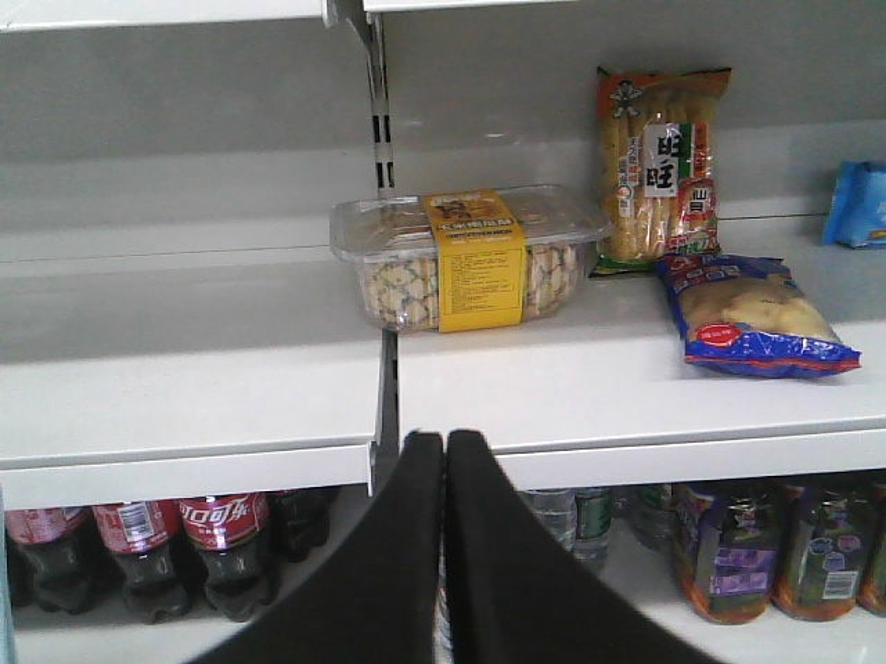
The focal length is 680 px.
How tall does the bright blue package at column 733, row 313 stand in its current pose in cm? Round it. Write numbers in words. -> Four centimetres.
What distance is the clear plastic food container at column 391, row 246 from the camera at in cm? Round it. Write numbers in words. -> Fifty-six centimetres.
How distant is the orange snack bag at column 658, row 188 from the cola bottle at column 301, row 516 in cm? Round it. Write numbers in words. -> Fifty centimetres.
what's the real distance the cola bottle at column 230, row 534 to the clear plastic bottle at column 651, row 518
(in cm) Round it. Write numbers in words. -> Forty-four centimetres.
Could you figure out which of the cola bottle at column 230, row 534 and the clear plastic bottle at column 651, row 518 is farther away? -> The clear plastic bottle.
